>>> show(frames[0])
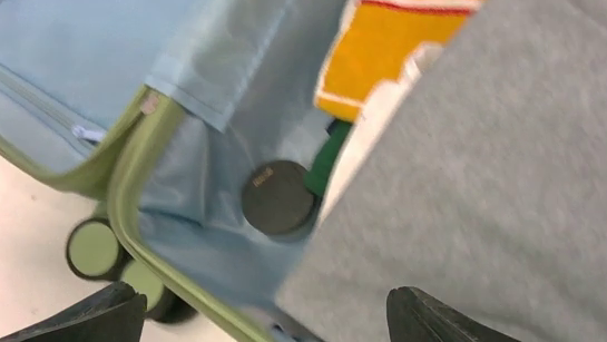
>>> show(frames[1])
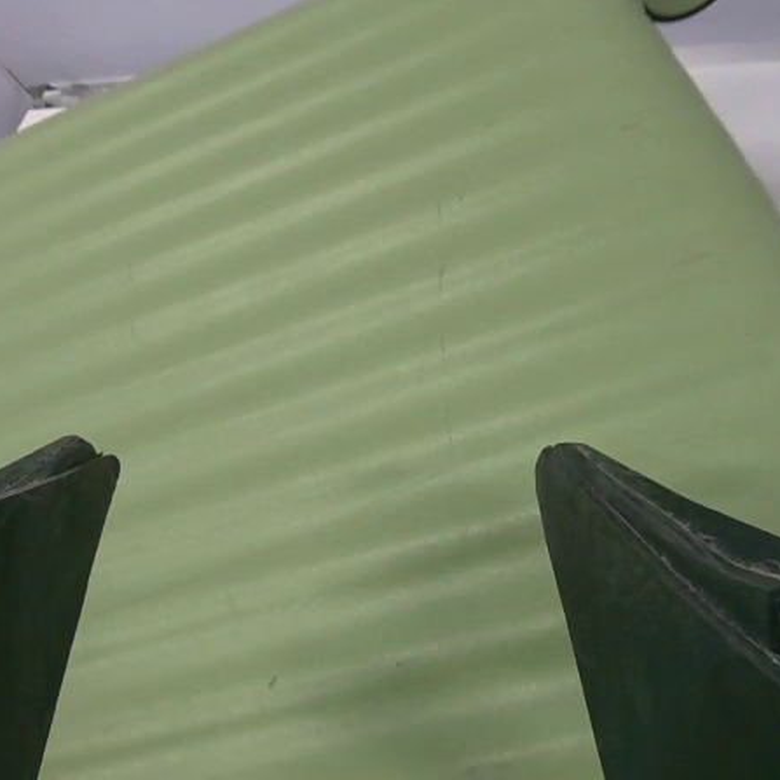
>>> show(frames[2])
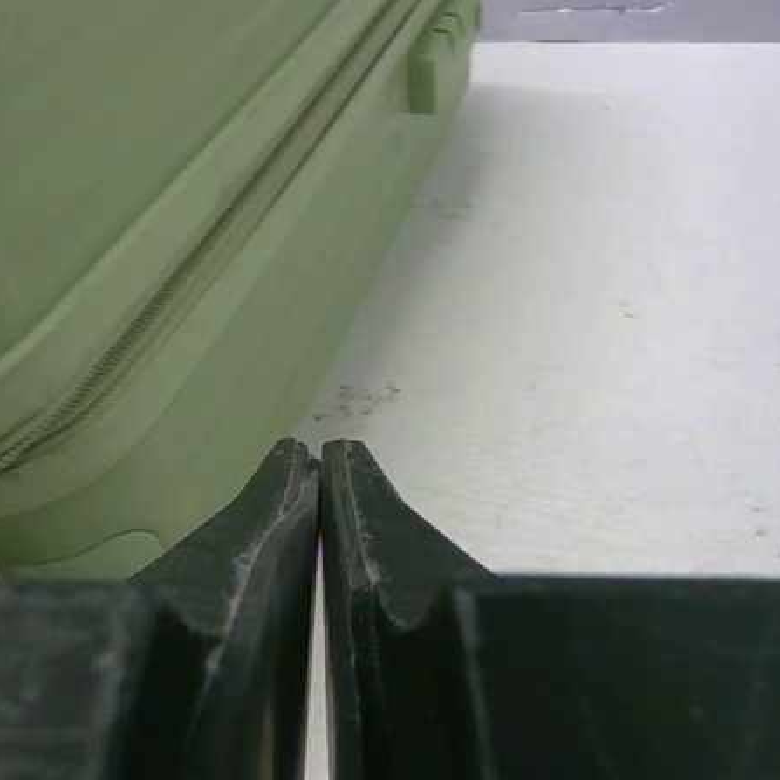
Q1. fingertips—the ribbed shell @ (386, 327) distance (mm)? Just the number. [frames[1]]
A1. 122

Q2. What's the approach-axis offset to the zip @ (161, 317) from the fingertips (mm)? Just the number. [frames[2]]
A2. 50

